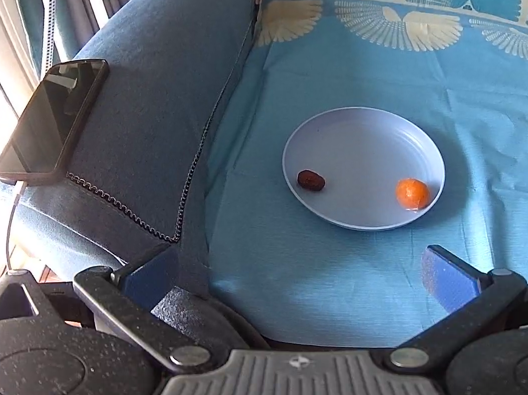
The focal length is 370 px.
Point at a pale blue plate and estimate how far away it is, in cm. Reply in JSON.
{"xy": [361, 151], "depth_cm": 47.3}
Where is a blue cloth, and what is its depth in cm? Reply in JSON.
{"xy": [308, 280], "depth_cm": 36.2}
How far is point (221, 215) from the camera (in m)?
0.397
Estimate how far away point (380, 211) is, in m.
0.410
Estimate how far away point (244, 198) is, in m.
0.416
